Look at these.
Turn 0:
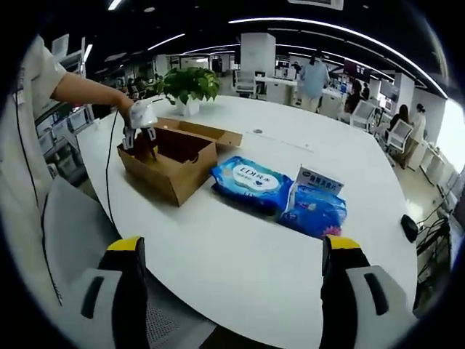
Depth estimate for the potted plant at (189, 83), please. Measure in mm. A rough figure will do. About 674 mm.
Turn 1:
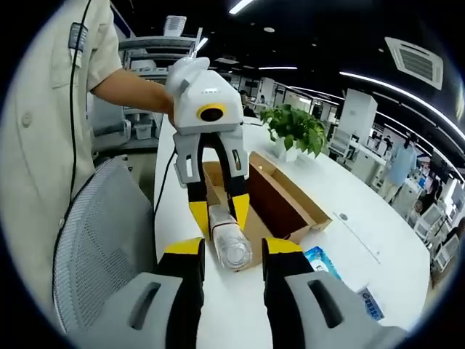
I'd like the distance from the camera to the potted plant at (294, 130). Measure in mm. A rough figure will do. About 670 mm.
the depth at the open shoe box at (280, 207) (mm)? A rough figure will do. About 357 mm.
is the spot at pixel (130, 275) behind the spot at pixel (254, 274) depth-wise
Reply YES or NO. NO.
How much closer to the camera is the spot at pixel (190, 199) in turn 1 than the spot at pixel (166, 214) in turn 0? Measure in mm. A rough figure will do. 140 mm.
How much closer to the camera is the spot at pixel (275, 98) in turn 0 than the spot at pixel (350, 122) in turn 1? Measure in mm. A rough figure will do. 1036 mm.
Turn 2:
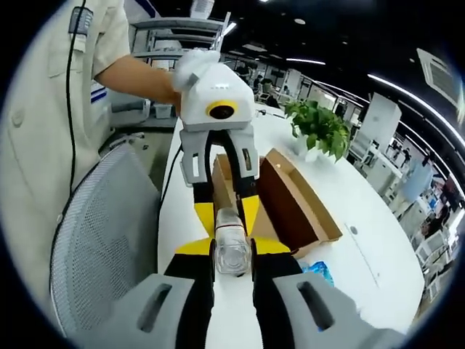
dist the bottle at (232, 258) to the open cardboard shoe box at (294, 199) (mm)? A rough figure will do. About 267 mm.
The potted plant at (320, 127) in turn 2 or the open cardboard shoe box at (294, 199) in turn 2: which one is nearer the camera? The open cardboard shoe box.
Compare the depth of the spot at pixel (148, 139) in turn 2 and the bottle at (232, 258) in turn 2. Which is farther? The spot at pixel (148, 139) in turn 2.
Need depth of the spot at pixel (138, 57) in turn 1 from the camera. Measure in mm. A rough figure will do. About 2151 mm.
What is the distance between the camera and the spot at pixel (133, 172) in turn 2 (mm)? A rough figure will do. About 271 mm.
